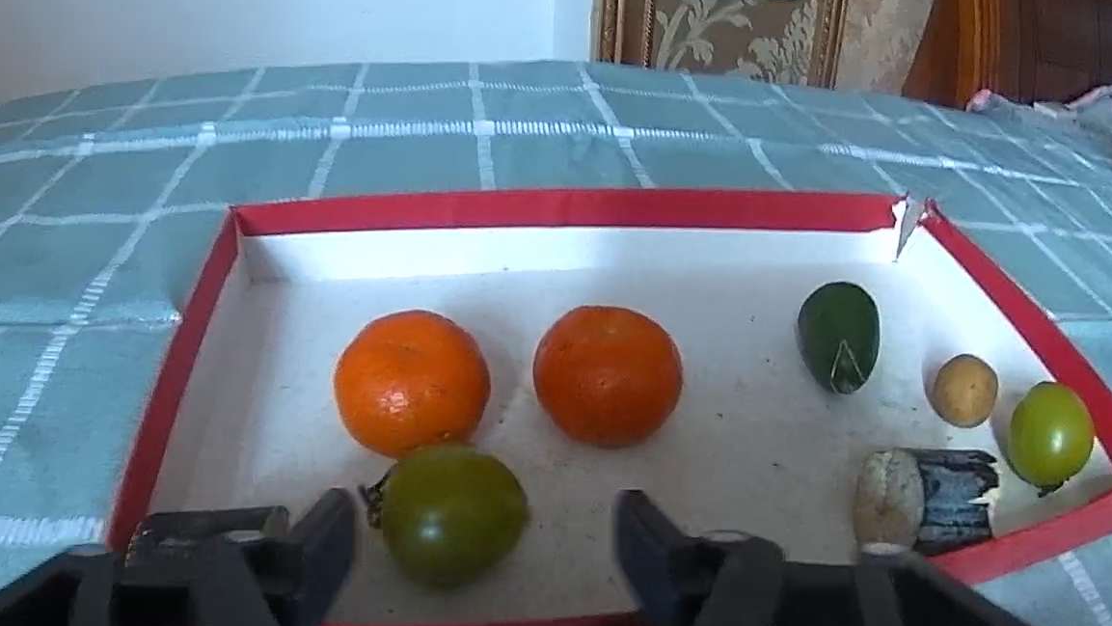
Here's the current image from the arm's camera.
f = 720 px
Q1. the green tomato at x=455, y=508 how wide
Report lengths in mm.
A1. 34 mm

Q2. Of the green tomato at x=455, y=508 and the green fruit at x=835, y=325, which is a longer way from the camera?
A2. The green fruit

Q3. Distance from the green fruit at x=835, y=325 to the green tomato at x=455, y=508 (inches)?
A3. 6.1 in

